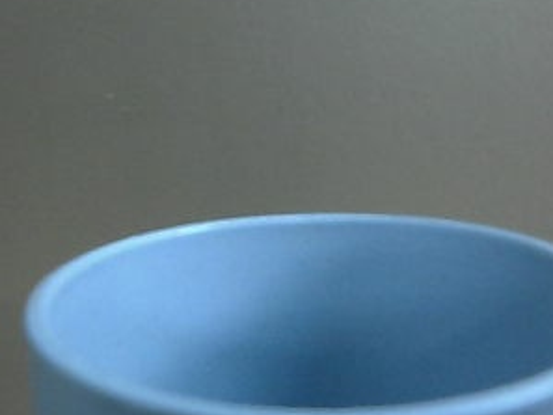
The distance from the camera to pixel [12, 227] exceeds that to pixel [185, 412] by 10 centimeters.
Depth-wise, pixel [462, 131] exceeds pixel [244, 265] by 8 centimeters.
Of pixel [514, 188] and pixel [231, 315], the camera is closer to pixel [231, 315].
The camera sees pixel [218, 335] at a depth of 15 centimeters.
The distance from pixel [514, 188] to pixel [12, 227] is 13 centimeters.
